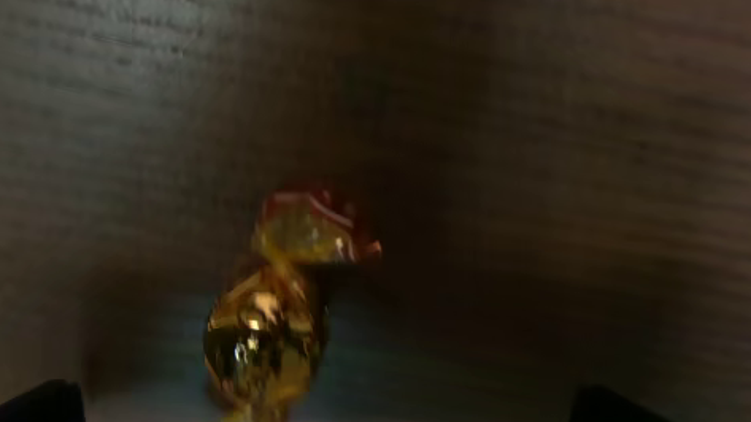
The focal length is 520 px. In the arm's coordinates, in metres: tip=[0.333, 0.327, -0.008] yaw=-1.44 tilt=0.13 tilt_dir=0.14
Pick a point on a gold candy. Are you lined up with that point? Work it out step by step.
Gold candy: pixel (267, 337)
Where the gripper would land: (334, 373)
Error right in the image ≈ -0.011 m
Error up in the image ≈ 0.018 m
Image right, in the arm's axes = (cos(yaw), sin(yaw)) = (cos(-1.44), sin(-1.44)) = (0.130, -0.991)
Image up, in the arm's axes = (-sin(yaw), cos(yaw)) = (0.991, 0.130)
Move = error right × image right + error up × image up = -0.011 × (0.130, -0.991) + 0.018 × (0.991, 0.130) = (0.016, 0.013) m
Goal = tip + move = (0.333, 0.327) + (0.016, 0.013) = (0.349, 0.340) m
Distance to move = √(0.016² + 0.013²) = 0.021 m
Lined up (within 0.02 m)? 0.021 ≥ 0.02, so no
